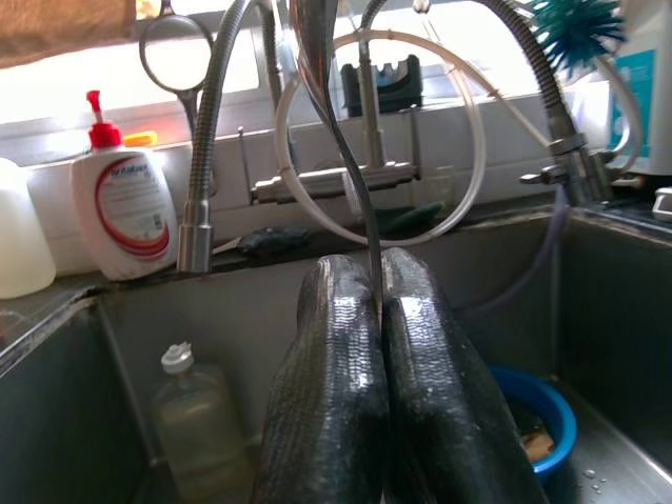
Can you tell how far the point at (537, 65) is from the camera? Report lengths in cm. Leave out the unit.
31.0
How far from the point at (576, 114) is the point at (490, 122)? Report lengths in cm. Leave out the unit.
10.7
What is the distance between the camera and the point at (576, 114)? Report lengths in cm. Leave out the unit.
49.3
